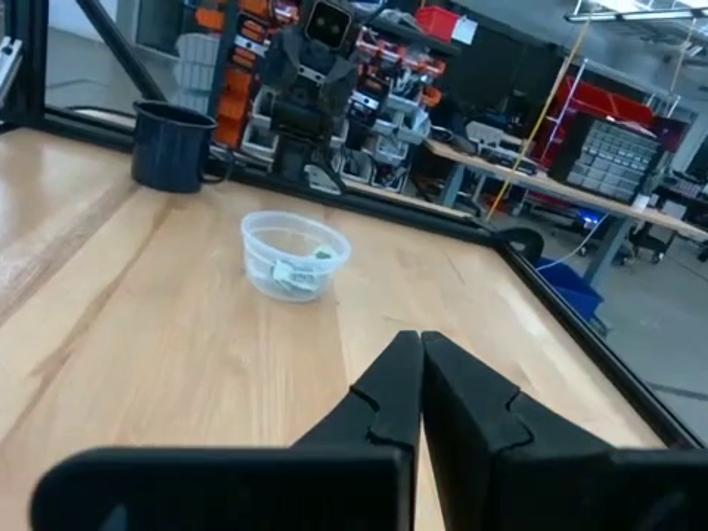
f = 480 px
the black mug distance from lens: 57.2 centimeters
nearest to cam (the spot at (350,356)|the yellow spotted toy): No yellow spotted toy visible
